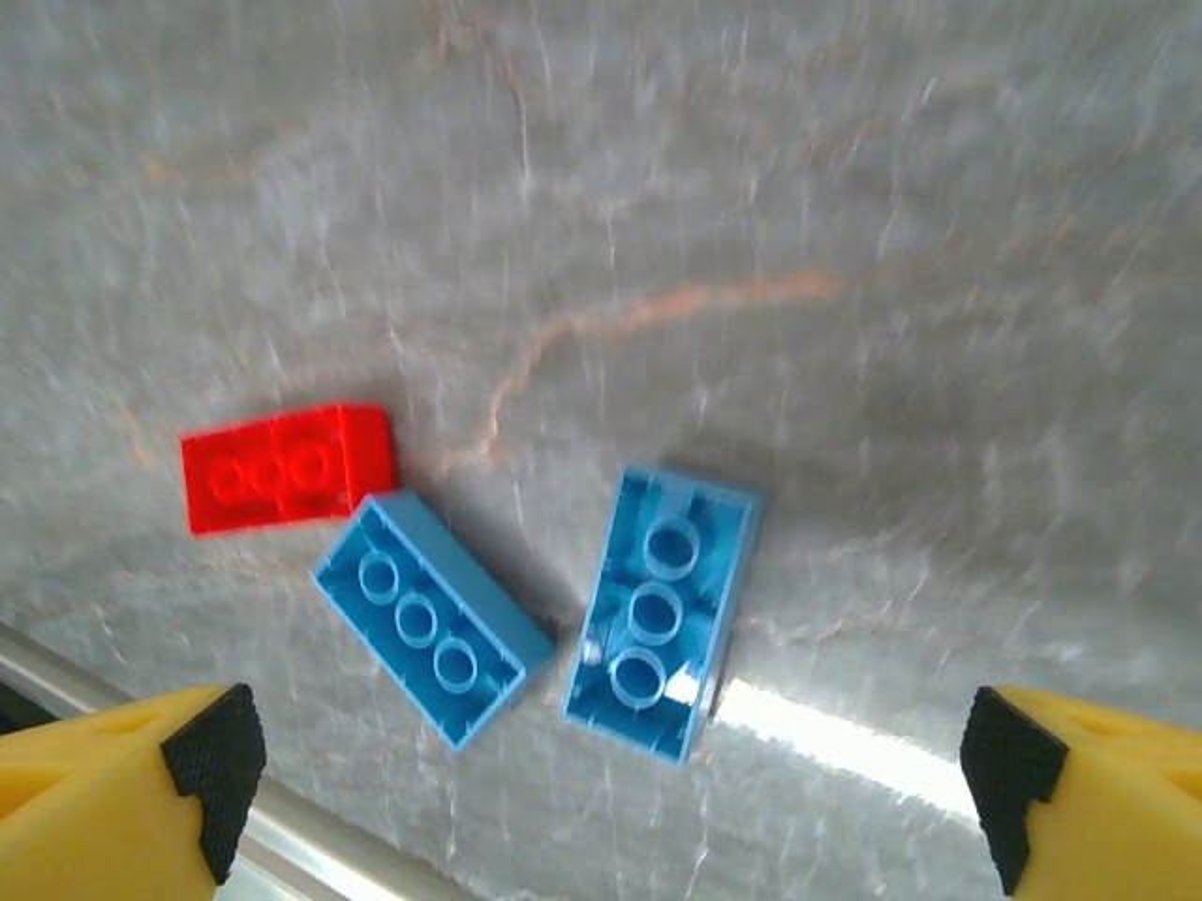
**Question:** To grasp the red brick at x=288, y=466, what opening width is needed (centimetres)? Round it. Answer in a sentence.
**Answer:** To fit around the red brick at x=288, y=466, the fingers should spread 3 centimetres.

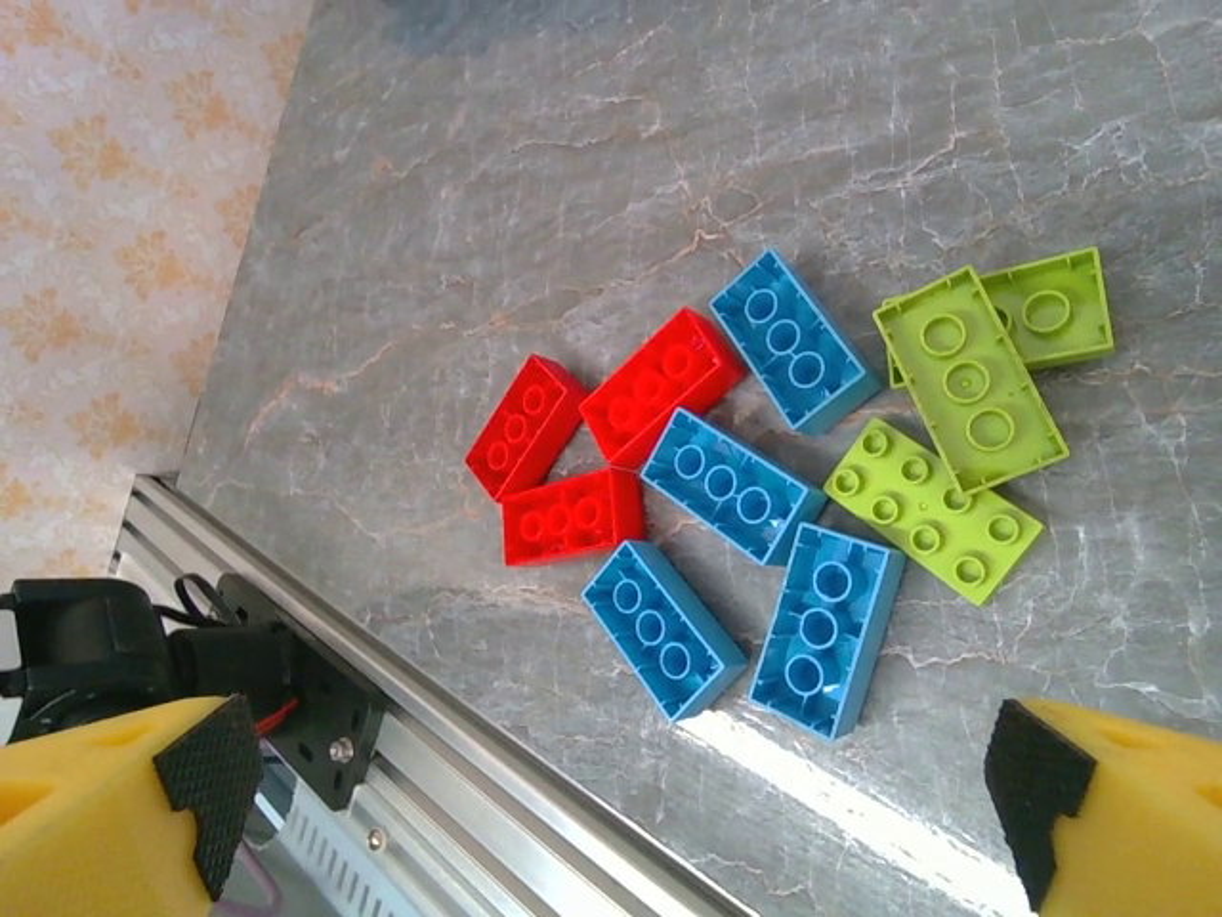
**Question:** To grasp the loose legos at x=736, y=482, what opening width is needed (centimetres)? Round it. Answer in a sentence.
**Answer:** To fit around the loose legos at x=736, y=482, the fingers should spread 3 centimetres.

